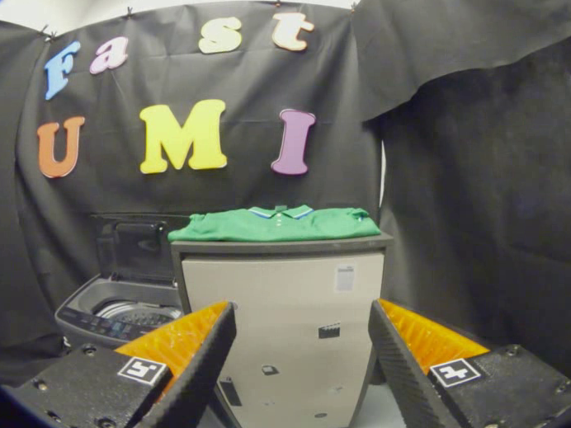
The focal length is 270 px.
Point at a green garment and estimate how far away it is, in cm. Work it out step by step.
Pixel: (299, 223)
Edges: (184, 227), (372, 221)
Apparent size = sqrt((372 - 184)^2 + (227 - 221)^2) = 188 px
Actual size ≈ 36.7 cm
Distance = focal length * actual size / apparent size = 270 * 36.7 / 188 = 52.7 cm
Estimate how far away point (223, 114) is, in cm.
96.5
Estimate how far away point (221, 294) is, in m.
0.43
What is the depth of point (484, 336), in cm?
52.4
